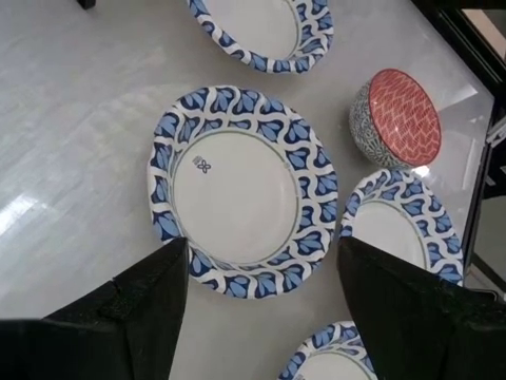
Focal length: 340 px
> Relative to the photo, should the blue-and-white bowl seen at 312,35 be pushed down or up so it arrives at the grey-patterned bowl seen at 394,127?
Down.
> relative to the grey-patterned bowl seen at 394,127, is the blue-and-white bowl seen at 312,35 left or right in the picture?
Left.
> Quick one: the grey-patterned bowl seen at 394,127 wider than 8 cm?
Yes.
